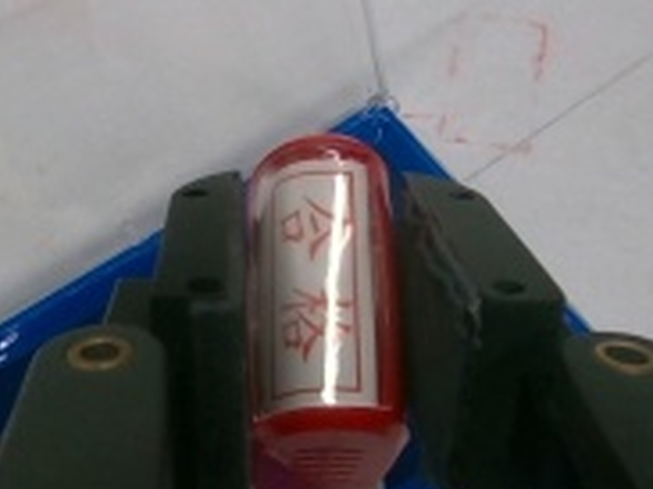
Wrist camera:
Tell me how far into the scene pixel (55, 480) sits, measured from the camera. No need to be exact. 59 mm
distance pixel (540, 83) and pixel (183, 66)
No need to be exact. 96 mm
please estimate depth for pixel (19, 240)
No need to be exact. 189 mm
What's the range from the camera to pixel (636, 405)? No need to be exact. 73 mm
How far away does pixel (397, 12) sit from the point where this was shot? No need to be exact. 225 mm
